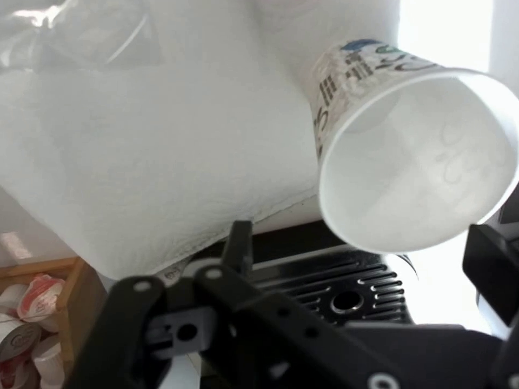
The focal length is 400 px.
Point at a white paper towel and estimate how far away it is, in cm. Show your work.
Location: (148, 152)
Opposite edges: (9, 193), (293, 80)
Span in pixels = √((293 − 9)² + (193 − 80)²) = 306 px
Actual span ≈ 20.5 cm
Distance = focal length × actual span / span in pixels = 400 × 20.5 / 306 = 26.8 cm
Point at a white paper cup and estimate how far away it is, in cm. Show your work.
Location: (48, 361)
Opposite edges: (34, 364), (62, 360)
Span in pixels = √((62 − 34)² + (364 − 360)²) = 28 px
Actual span ≈ 2.2 cm
Distance = focal length × actual span / span in pixels = 400 × 2.2 / 28 = 31.4 cm
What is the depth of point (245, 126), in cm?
26.3
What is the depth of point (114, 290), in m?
0.11
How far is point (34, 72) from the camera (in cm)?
23.0
